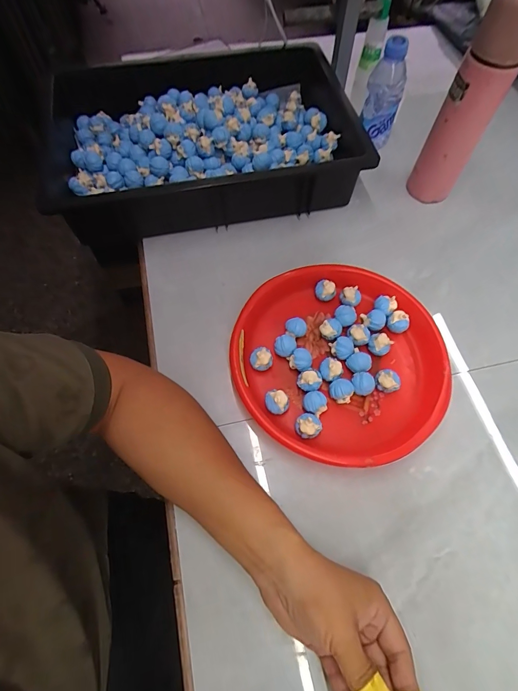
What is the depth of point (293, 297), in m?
0.425
